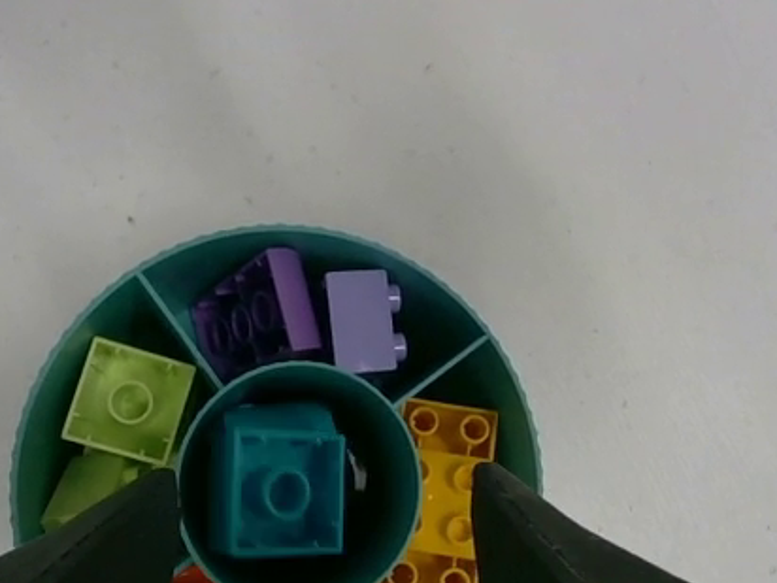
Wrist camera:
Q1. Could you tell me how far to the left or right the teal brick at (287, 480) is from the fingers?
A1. 0.011 m to the left

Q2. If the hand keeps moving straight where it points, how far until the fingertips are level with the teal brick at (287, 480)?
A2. Around 0.025 m

